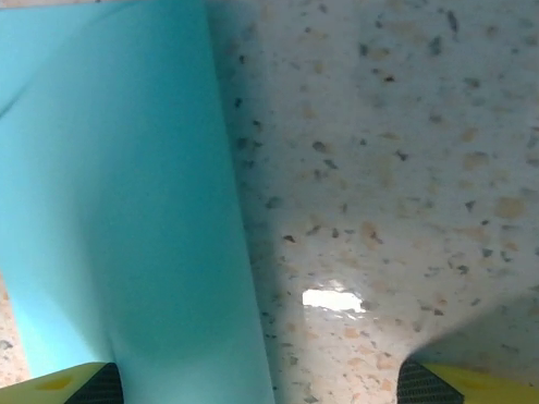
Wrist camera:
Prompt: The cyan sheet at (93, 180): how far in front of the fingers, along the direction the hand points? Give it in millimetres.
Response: Roughly 25 mm ahead of the tips.

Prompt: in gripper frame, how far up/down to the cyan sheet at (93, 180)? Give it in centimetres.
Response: You'd move 3.8 cm up.

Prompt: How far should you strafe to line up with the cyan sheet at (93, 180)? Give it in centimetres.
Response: From here, 4.0 cm left.

